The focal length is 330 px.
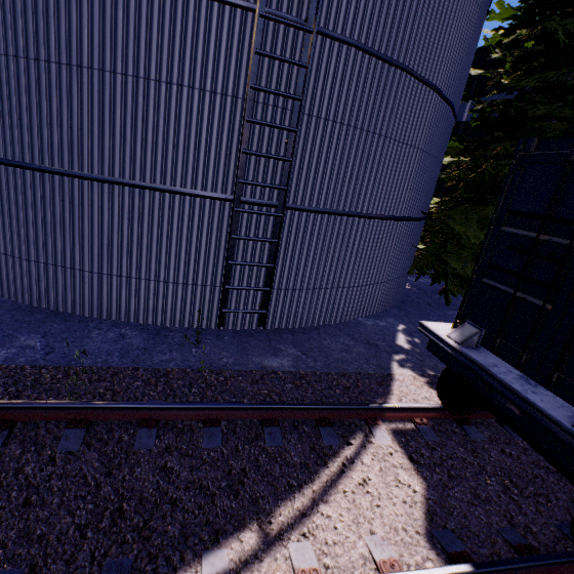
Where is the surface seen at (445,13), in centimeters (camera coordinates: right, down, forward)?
(343, -594, 708)

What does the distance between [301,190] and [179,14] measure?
3519mm

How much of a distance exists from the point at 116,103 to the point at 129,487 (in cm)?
570

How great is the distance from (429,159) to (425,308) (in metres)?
4.71

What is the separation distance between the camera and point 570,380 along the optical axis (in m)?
3.56

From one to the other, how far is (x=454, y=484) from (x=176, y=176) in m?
6.22

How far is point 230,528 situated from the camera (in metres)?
3.15

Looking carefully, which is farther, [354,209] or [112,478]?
[354,209]

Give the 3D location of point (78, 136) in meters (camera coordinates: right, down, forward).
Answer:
(-3.66, -2.64, 5.50)

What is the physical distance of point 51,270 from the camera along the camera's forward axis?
631cm

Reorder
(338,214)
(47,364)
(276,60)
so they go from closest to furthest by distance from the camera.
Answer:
(47,364) → (276,60) → (338,214)

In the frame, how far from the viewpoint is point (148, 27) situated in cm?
504

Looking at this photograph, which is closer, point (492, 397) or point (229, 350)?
point (492, 397)

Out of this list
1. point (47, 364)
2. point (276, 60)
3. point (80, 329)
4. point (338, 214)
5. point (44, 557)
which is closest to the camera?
point (44, 557)

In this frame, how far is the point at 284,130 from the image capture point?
20.0ft

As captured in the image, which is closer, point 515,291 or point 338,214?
point 515,291

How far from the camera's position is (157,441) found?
3.89 meters

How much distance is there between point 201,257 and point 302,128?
126 inches

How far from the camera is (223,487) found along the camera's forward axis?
3.52 metres

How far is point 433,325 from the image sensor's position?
5.00 m

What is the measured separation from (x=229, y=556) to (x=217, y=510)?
42cm

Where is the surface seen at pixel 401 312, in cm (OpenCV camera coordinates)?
(349, 75, 1029)

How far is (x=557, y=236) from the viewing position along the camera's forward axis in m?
3.79
